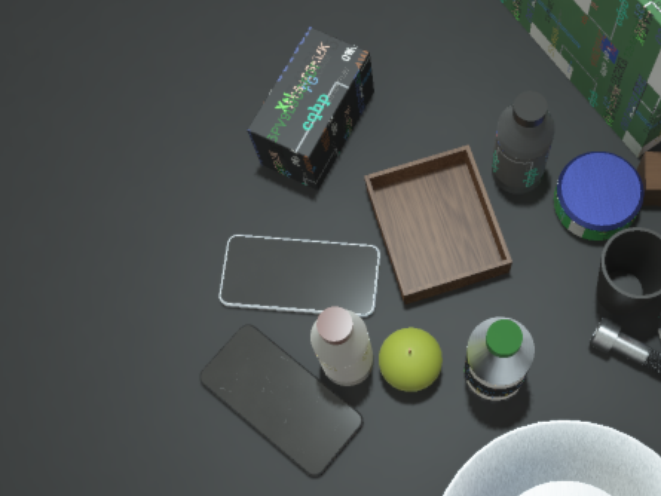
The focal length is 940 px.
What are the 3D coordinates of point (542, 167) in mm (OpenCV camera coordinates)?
(207, -79, 908)

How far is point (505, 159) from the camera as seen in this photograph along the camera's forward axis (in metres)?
0.889

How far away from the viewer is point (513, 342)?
75.6 centimetres

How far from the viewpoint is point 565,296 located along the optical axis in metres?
0.905

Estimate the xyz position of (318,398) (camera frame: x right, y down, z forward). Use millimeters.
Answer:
(-11, 143, 887)

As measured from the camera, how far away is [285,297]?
0.926 metres

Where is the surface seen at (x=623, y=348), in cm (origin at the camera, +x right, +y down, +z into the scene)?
(27.4, 9.4, 85.8)

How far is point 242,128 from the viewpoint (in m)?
1.004

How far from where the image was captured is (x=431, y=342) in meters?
0.856

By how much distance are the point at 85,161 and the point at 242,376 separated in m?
0.291

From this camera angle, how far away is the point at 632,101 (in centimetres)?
89.2

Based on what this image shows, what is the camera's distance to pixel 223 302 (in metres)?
0.931

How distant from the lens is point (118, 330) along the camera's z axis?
94.0 centimetres
